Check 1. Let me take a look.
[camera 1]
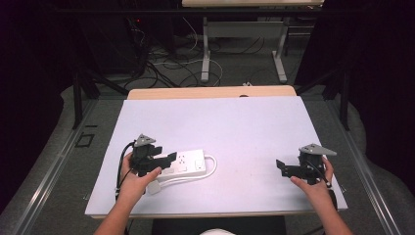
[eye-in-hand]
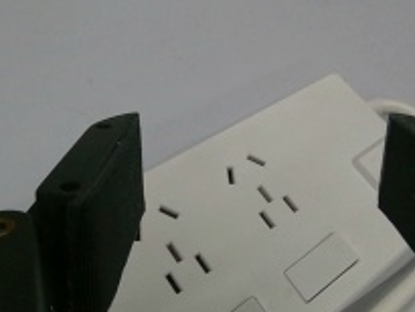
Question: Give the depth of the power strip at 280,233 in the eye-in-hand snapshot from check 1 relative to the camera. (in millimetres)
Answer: Approximately 170 millimeters.

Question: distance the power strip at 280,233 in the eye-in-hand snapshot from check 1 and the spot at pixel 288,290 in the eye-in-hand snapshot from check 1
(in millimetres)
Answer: Approximately 22 millimeters.

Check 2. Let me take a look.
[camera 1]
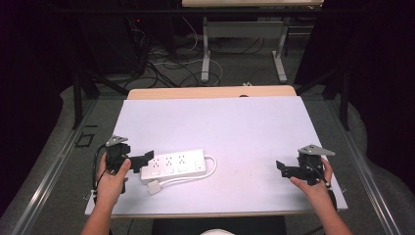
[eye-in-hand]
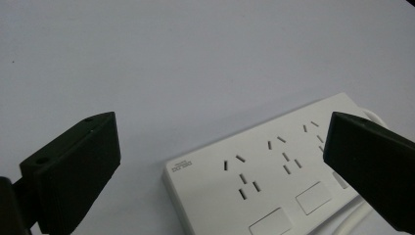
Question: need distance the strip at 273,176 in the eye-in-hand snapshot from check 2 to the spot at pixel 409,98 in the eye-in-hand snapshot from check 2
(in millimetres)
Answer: Approximately 275 millimeters.

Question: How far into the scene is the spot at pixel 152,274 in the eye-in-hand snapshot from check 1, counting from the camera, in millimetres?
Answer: Approximately 157 millimeters.

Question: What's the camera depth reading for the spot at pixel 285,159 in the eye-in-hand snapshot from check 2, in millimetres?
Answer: Approximately 173 millimeters.

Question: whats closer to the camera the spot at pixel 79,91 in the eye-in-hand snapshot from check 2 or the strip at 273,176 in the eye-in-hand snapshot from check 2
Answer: The strip at 273,176 in the eye-in-hand snapshot from check 2.

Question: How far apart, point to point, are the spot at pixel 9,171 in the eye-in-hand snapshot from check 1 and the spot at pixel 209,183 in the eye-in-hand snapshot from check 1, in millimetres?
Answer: Approximately 90 millimeters.

